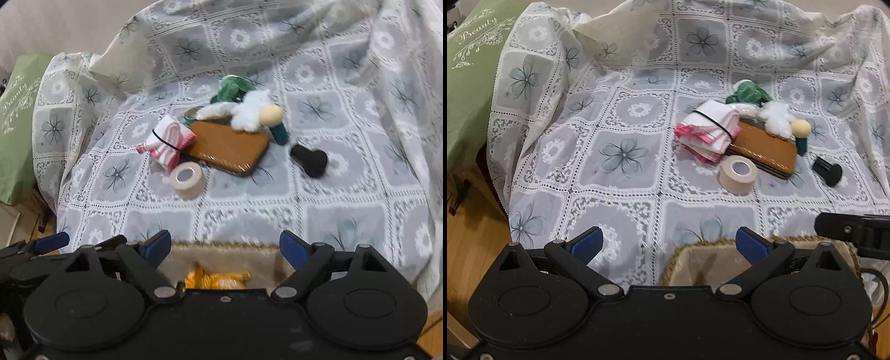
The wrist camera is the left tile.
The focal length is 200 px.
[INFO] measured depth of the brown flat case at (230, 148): 29.6 centimeters
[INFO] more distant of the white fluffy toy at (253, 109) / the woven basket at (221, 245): The white fluffy toy
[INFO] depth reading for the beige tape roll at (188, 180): 27.3 centimeters
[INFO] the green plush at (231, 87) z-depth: 35.0 centimeters
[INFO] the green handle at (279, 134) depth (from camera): 29.4 centimeters
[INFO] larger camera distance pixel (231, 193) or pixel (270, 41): Pixel (270, 41)
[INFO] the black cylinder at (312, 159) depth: 24.8 centimeters
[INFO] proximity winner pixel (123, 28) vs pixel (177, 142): Pixel (177, 142)
